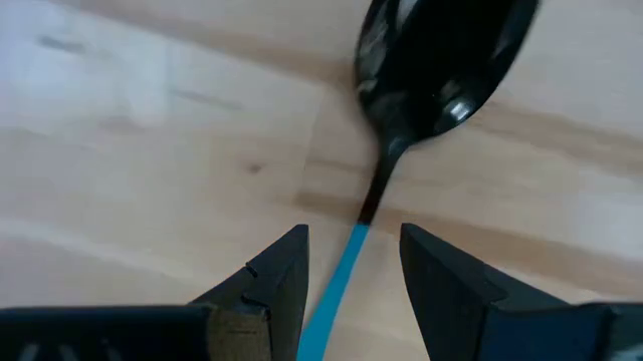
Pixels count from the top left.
If this picture were rotated 180 degrees, would the teal handle at column 315, row 335 end up to the left or right of the spoon at column 438, row 45?
Right
Looking through the back of a transparency of this image, is the teal handle at column 315, row 335 on the right or left of the spoon at column 438, row 45?
Right
Does a band rising from the image's bottom edge touch the teal handle at column 315, row 335 before it touches the spoon at column 438, row 45?
Yes
With one ping from a sonar on the camera, would it pick up the echo off the spoon at column 438, row 45 before the one off the teal handle at column 315, row 335?
Yes
